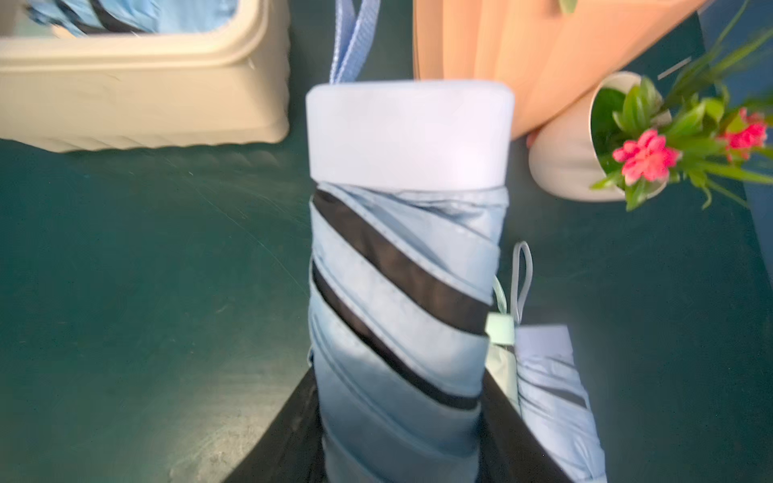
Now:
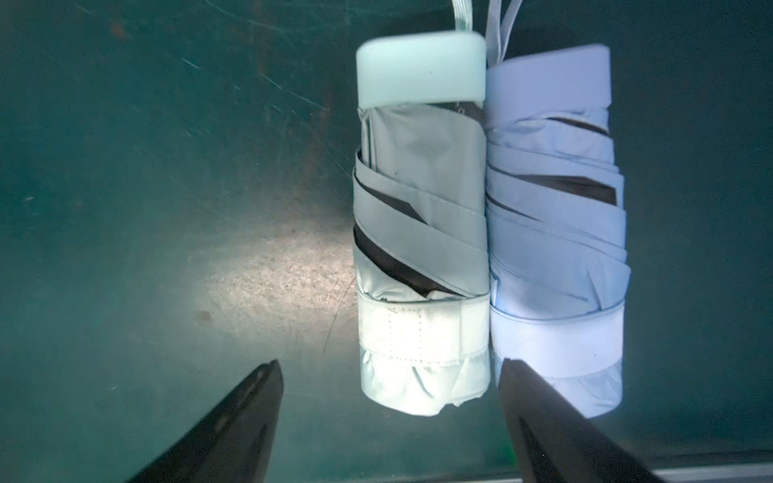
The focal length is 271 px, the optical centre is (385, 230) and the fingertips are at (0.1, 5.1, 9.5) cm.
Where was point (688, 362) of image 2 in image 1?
out of view
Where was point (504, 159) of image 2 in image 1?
[527, 375]
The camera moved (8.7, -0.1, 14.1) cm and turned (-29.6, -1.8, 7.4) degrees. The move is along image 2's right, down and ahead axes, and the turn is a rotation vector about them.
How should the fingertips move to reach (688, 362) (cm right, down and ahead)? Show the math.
Match in image 1: out of view, so can't triangulate
Estimated depth ~ 17.6 cm
Right of the camera ~ 19.7 cm
Down from the camera ~ 8.1 cm
From the fingertips = (right, down, depth) - fingertips = (19.7, 8.1, 17.6) - (0.1, 5.1, 9.5) = (19.6, 3.0, 8.1) cm
Is that point where the fingertips would close? no
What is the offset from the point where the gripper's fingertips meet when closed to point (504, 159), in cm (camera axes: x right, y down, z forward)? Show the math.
Match in image 1: (527, 375)
Lens distortion: small, but non-square pixels can throw off triangulation
Estimated depth ~ 11.9 cm
Right of the camera ~ 5.2 cm
Down from the camera ~ -2.9 cm
From the fingertips = (right, down, depth) - fingertips = (5.2, -2.9, 11.9) - (0.1, 5.1, 9.5) = (5.1, -8.0, 2.4) cm
Is that point where the fingertips would close? no
